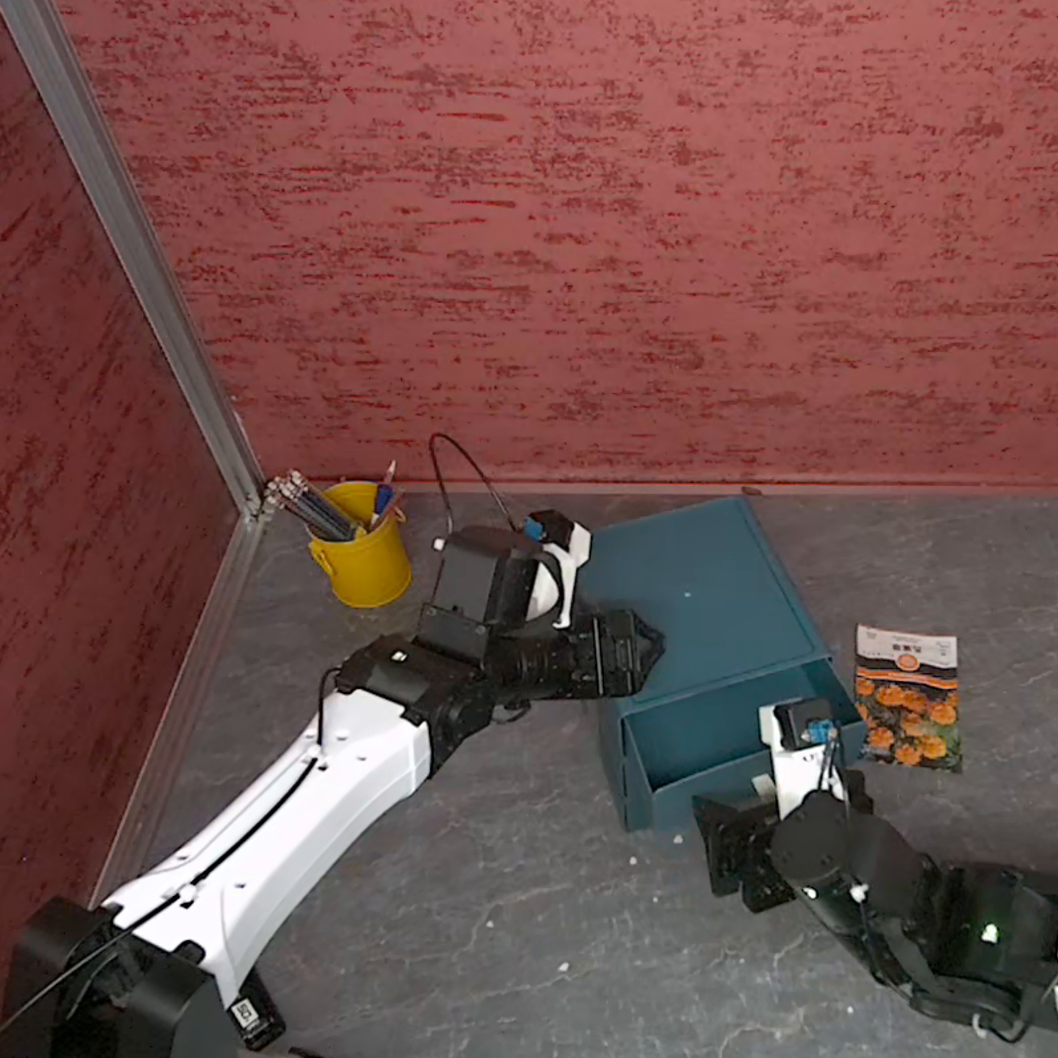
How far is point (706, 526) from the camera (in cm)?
89.8
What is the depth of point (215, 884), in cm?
45.5
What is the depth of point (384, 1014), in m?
0.83
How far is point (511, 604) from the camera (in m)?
0.65
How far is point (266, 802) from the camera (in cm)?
49.7
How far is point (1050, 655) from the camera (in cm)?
108.4
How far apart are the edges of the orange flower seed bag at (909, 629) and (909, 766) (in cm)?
16.2
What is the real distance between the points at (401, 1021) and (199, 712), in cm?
42.2
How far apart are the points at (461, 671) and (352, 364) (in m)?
0.66
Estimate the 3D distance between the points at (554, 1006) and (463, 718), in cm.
37.7
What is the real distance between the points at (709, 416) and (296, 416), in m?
0.51
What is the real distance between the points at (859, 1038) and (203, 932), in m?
0.59
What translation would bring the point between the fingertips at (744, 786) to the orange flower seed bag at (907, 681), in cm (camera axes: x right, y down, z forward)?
20.3, -5.1, 30.0
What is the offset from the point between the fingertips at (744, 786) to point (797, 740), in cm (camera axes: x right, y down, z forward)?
2.6, -5.7, -12.0
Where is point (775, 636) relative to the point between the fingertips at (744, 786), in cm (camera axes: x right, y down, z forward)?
3.2, -11.4, 6.5
